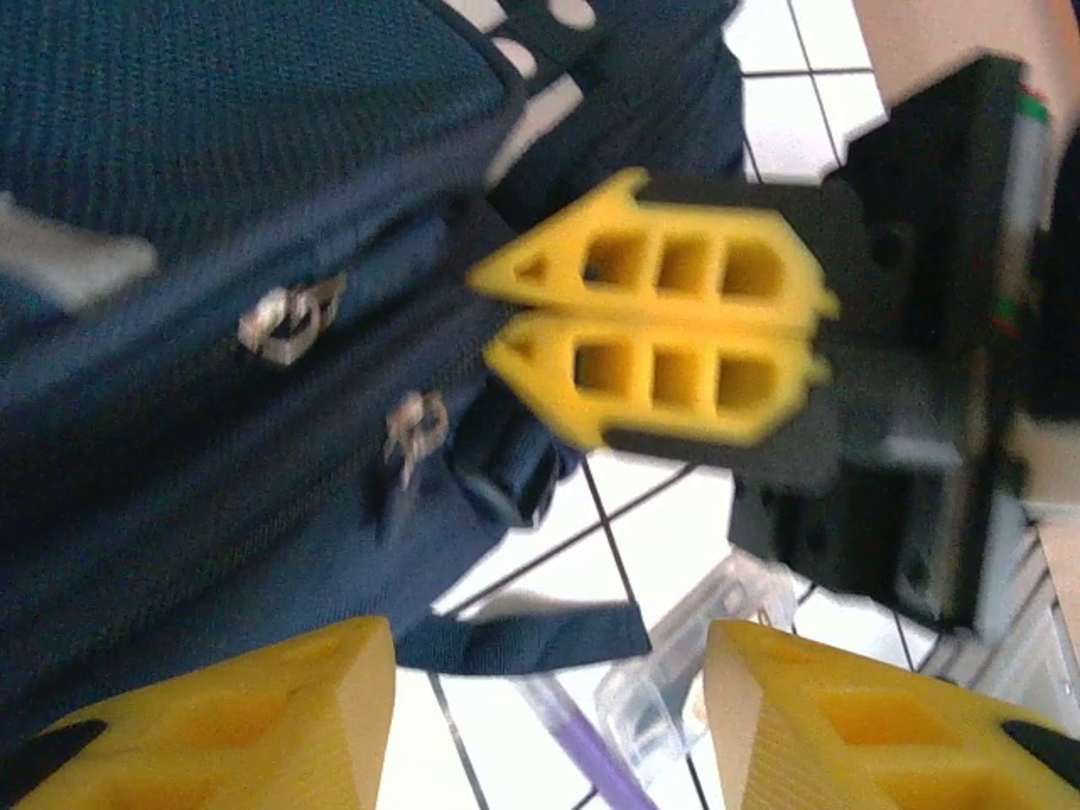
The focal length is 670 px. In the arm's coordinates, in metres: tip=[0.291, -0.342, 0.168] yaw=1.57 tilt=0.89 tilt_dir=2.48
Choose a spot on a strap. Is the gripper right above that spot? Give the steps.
Strap: pixel (540, 633)
Going straight down, the gripper lands at: (256, 590)
Offset right in the picture ≈ 0.108 m
Offset up in the picture ≈ -0.021 m
Picture right, in the arm's axes = (cos(yaw), sin(yaw)) = (cos(1.57), sin(1.57)) = (0.001, 1.000)
Picture up, in the arm's axes = (-sin(yaw), cos(yaw)) = (-1.000, 0.001)
Move = offset right × picture right + offset up × picture up = 0.108 × (0.001, 1.000) + (-0.021) × (-1.000, 0.001) = (0.021, 0.108) m
Goal = tip + move = (0.291, -0.342) + (0.021, 0.108) = (0.312, -0.234) m
Length of the move = √(0.021² + 0.108²) = 0.110 m
Lined up (within 0.02 m)? 0.110 ≥ 0.02, so no
